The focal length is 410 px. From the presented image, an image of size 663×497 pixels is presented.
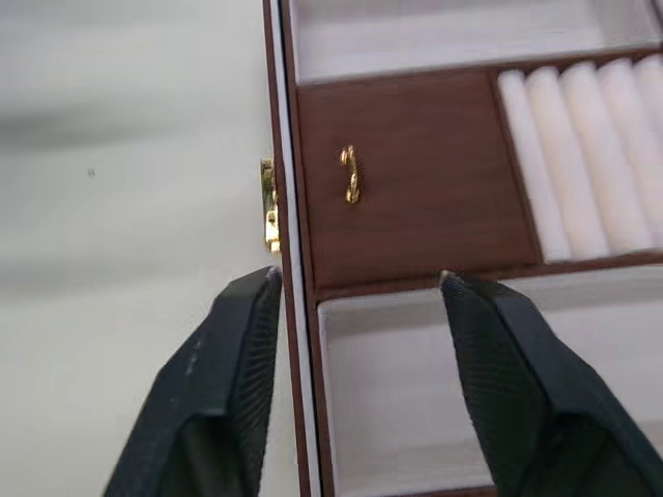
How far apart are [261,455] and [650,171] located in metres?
0.171

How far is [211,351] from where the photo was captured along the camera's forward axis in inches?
2.51

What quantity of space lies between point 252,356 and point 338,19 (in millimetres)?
188

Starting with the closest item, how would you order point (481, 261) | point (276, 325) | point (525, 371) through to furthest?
point (525, 371)
point (276, 325)
point (481, 261)

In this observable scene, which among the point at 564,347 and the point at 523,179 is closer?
the point at 564,347

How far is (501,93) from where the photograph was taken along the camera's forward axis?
0.159 metres

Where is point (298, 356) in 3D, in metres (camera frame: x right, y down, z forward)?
(-0.010, 0.036, 0.132)

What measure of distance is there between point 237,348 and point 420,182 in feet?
0.336

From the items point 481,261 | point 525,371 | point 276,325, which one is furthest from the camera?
point 481,261

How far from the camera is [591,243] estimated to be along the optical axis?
0.143 metres

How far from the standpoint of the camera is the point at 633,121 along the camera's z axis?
159mm

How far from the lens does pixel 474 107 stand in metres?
0.157

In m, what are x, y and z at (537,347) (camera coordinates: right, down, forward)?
(0.032, 0.016, 0.063)

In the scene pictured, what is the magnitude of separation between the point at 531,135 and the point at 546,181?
0.020 m

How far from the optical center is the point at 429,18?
208 millimetres

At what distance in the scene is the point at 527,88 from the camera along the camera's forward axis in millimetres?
164

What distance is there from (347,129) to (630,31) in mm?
170

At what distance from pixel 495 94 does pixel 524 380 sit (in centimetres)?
13.0

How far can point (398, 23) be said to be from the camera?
206mm

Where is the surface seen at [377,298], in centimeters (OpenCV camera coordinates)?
(1.6, 1.8, 13.8)

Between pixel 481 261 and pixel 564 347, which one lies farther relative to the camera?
pixel 481 261

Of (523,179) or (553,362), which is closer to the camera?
(553,362)

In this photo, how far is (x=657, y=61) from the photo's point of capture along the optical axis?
6.55 inches
